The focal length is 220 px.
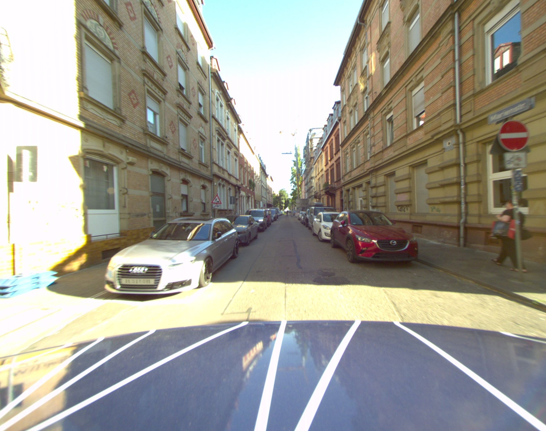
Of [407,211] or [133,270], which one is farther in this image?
[407,211]

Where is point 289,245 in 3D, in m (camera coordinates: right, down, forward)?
(0.80, 1.38, 10.02)

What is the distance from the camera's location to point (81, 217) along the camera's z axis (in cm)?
639

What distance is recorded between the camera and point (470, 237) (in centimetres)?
699

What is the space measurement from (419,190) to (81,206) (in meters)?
12.9

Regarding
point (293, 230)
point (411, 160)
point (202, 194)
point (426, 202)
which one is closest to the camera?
point (426, 202)

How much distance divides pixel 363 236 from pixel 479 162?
485 centimetres

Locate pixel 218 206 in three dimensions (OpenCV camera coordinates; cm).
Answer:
(-451, -82, 1873)

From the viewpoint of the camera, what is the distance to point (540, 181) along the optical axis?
16.3 feet

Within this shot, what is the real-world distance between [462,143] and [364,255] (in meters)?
5.63

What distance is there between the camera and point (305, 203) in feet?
180

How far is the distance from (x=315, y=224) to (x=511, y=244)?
8.42 meters

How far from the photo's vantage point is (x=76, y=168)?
6272 millimetres

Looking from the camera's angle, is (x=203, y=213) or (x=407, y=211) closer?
(x=407, y=211)

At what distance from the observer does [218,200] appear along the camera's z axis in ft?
54.3

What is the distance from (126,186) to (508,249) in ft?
36.8

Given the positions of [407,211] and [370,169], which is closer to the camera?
[407,211]

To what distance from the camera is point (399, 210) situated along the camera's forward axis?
11611mm

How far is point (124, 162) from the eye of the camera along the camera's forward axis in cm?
802

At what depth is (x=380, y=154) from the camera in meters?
13.4

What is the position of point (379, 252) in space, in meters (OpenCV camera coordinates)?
(2.72, 0.94, 5.43)

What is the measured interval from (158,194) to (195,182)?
12.7 feet

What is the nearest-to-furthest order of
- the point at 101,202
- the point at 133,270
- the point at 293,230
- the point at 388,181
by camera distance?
the point at 133,270 → the point at 101,202 → the point at 388,181 → the point at 293,230
